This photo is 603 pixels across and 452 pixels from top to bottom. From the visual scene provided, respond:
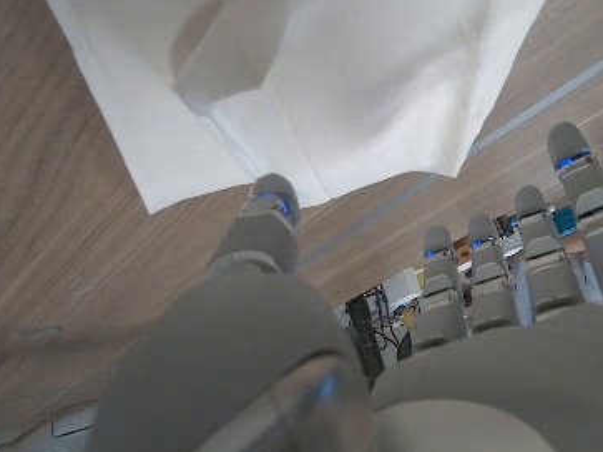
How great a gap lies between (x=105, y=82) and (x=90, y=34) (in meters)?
0.022

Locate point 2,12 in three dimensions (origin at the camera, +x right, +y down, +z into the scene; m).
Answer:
(-0.112, -0.077, 0.180)

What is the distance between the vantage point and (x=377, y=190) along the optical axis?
380 mm

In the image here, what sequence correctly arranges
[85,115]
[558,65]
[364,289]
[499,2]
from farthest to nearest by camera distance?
[364,289] > [558,65] > [85,115] > [499,2]

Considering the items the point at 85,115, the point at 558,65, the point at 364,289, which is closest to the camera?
the point at 85,115

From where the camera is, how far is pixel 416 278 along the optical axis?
86.6cm

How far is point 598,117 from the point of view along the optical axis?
35.8 cm

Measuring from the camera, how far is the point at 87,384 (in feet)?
2.357

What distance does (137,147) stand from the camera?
0.789 ft

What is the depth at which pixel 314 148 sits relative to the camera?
0.903 feet

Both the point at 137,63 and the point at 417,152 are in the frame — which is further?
the point at 417,152

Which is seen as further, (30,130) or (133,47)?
(30,130)

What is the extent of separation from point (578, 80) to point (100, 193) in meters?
0.397

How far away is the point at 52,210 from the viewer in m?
0.295

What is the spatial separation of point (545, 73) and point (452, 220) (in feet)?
0.871

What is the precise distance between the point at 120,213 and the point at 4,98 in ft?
0.364

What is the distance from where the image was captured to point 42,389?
66.5 centimetres

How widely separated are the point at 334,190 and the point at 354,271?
27.9cm

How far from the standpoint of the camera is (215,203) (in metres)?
0.332

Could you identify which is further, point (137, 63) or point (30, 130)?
point (30, 130)

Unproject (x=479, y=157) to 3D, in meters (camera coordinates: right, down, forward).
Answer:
(0.194, -0.070, 0.370)

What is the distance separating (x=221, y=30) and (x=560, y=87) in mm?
297

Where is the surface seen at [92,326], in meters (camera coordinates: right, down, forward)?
(-0.231, 0.108, 0.497)
